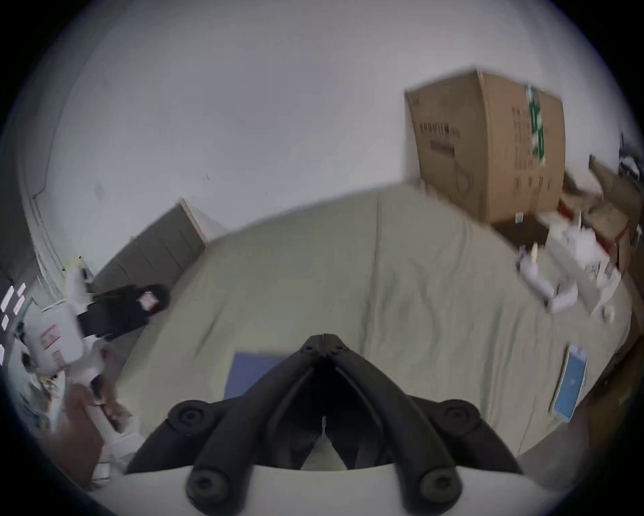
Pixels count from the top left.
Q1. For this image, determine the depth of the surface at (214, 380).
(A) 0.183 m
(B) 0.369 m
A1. (B)

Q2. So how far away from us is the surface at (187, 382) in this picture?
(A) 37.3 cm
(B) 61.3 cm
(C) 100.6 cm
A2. (A)

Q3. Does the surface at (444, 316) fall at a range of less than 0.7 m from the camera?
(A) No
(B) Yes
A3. (B)

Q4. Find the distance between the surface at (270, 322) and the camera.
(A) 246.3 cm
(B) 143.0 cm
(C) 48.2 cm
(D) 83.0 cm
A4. (C)

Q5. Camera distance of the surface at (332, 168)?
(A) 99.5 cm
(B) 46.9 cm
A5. (A)

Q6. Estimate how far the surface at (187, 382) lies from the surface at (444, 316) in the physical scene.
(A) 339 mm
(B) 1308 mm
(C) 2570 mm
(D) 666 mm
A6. (D)

